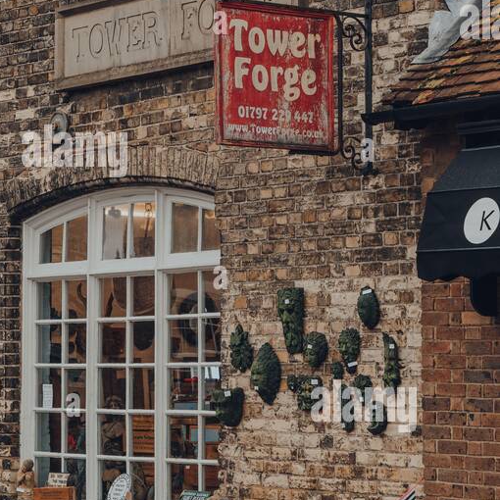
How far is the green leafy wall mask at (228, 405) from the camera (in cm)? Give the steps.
Endpoints: (231, 388), (231, 428)
Physical size ≈ 26.5 cm
Size in pixels = 428 − 388 = 40 px
Focal length ≈ 1740 px
Distance from the camera = focal length × physical size ÷ size in pixels = 1740 × 26.5 ÷ 40 = 1152.8 cm
